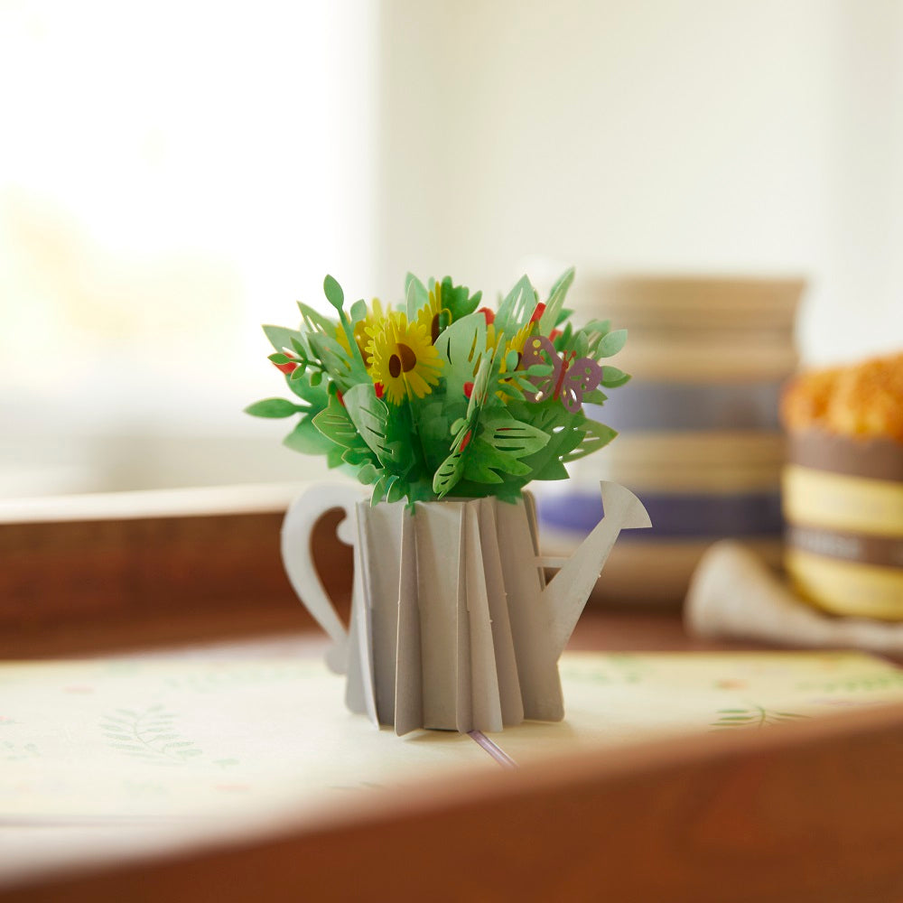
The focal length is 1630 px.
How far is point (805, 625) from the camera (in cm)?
65.2
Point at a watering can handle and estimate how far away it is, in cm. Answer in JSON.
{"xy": [305, 564], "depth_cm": 53.6}
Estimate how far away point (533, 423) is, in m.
0.499
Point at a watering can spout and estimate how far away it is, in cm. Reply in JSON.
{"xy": [590, 562], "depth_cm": 50.0}
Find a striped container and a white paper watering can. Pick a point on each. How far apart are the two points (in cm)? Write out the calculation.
Striped container: at (686, 425), depth ≈ 73.5 cm
White paper watering can: at (450, 604), depth ≈ 49.2 cm
Difference in the image plane ≈ 12.1 cm
Depth difference = 73.5 − 49.2 = 24.3 cm
Straight-line distance = √(difference in the image plane² + depth difference²) = √(12.1² + 24.3²) = 27.1 cm
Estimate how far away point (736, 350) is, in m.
0.740
